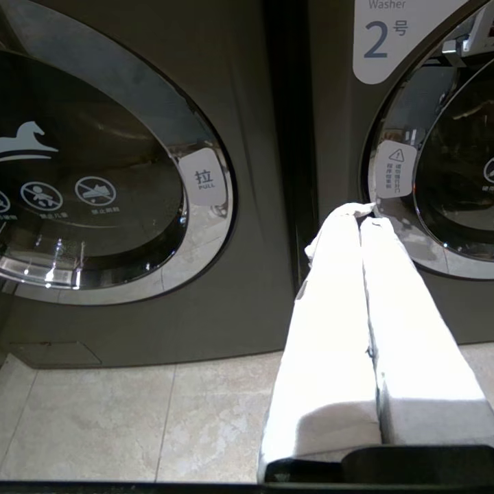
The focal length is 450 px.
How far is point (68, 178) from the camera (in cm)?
61.5
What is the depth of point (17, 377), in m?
1.077
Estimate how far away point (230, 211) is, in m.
0.689
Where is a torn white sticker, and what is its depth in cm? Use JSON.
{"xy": [397, 155], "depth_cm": 60.9}
